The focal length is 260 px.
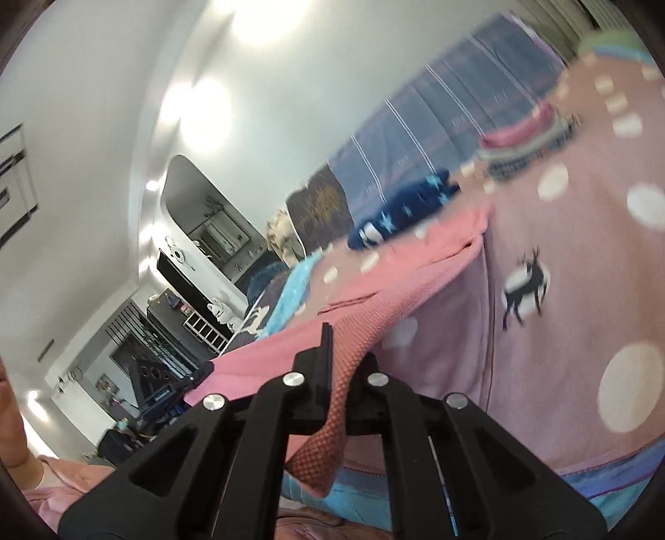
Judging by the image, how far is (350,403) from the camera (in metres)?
0.076

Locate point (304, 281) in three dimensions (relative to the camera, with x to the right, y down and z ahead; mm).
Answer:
(-122, 74, 1092)

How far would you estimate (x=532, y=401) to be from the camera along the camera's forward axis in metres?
0.139

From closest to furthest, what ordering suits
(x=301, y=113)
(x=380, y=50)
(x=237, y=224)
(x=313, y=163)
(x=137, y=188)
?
(x=380, y=50), (x=301, y=113), (x=313, y=163), (x=137, y=188), (x=237, y=224)

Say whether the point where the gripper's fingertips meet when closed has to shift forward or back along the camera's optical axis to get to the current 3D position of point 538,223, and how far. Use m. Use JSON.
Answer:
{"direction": "forward", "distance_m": 0.138}

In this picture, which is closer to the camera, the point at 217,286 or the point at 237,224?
the point at 217,286

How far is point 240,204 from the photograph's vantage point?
7.126 feet

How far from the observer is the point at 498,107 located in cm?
77.0

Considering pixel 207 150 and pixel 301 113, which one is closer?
pixel 301 113

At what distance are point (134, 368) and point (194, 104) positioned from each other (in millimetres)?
2263

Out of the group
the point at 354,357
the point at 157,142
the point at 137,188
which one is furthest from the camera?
the point at 137,188

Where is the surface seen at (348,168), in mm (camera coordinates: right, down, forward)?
(91, -558, 1413)

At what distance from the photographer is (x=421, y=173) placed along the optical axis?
1.096 meters

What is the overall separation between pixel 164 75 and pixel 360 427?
2.366 meters

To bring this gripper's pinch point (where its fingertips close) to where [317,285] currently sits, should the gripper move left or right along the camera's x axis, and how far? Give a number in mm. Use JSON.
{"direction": "left", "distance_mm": 63}

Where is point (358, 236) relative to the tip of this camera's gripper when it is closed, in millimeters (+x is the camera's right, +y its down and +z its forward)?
(78, -123, 678)

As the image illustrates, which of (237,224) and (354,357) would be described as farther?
(237,224)

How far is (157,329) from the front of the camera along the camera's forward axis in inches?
148.58

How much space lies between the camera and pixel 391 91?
1158mm

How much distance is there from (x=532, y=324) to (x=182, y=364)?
5.051 m

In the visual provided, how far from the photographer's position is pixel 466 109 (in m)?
0.878

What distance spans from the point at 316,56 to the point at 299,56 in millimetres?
125

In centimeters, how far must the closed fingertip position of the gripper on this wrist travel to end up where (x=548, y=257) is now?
27.9

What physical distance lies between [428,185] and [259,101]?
1529mm

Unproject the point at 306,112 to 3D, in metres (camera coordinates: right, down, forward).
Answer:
(-0.171, -0.986, 1.446)

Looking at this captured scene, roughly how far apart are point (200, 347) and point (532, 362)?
489.5 cm

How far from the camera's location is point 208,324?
13.646 feet
